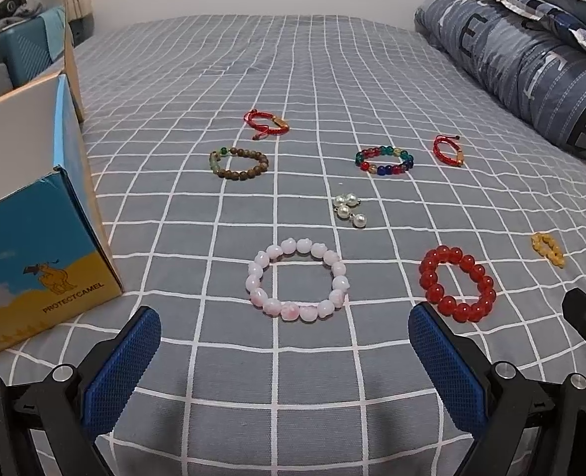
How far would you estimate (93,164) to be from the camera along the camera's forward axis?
1.014 ft

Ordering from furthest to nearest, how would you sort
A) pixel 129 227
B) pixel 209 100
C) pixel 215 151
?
pixel 209 100, pixel 215 151, pixel 129 227

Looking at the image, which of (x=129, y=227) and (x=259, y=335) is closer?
(x=259, y=335)

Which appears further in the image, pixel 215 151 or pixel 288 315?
pixel 215 151

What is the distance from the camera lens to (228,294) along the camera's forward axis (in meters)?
0.206

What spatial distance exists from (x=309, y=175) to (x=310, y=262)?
4.39 inches

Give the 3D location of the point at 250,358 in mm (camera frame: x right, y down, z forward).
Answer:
(-25, 72, 172)

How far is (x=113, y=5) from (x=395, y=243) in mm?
1468

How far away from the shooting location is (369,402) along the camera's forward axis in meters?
0.154

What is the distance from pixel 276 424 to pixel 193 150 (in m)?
0.299

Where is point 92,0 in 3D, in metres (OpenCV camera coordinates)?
(-0.889, -1.047, 0.818)

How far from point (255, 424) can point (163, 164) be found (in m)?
0.277

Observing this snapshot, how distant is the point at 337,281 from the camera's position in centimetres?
21.1

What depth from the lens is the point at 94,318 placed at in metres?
0.182

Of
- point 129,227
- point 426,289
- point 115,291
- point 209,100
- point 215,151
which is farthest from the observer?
point 209,100

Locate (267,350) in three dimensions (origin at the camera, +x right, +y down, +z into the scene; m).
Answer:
(-0.015, 0.069, 0.177)

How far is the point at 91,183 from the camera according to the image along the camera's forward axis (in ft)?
0.926

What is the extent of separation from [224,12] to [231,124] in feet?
3.150

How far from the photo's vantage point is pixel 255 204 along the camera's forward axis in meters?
0.273

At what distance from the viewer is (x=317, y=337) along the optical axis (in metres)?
0.186

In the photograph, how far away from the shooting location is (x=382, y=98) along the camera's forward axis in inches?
21.05

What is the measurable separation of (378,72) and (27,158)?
2.506ft
